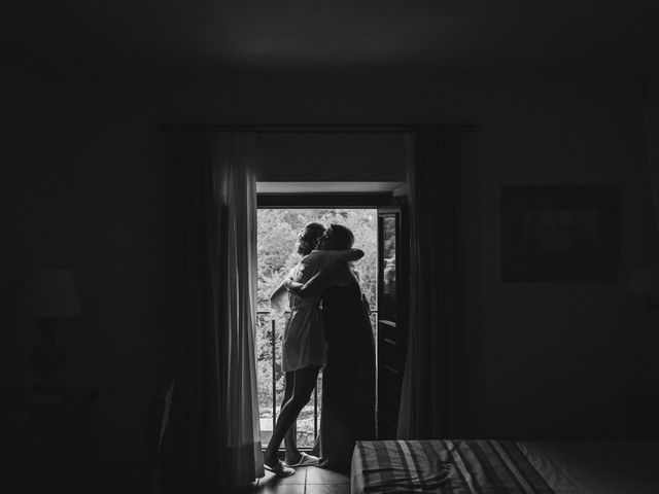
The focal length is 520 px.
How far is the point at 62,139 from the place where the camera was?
3.17 m

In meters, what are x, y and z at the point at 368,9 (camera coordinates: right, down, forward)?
(0.17, -1.04, 2.28)

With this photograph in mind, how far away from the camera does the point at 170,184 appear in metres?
3.07

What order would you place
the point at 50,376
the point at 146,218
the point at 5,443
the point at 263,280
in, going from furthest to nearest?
the point at 263,280, the point at 146,218, the point at 50,376, the point at 5,443

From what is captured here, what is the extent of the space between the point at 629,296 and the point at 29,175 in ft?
12.3

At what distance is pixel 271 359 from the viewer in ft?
13.7

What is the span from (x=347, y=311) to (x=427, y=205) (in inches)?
33.2

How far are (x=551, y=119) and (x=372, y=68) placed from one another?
3.95 feet

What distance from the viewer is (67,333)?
3188mm

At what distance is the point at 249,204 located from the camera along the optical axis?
10.3 feet

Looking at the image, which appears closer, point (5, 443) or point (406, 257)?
point (5, 443)

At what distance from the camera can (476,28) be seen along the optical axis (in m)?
2.49

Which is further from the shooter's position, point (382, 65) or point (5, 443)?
point (382, 65)

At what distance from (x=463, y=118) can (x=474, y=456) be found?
2011mm

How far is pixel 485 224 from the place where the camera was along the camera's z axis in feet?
10.7

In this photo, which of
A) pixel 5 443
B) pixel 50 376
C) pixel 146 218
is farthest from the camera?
pixel 146 218

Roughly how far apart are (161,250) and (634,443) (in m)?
2.71

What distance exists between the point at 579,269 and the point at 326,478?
2053 millimetres

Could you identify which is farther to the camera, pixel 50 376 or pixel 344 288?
pixel 344 288

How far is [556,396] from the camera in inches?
129

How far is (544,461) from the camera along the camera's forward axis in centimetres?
218

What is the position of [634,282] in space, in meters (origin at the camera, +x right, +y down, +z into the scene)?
(1.74, 0.20, 2.96)

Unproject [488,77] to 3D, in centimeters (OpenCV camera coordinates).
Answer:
(100, -106, 326)
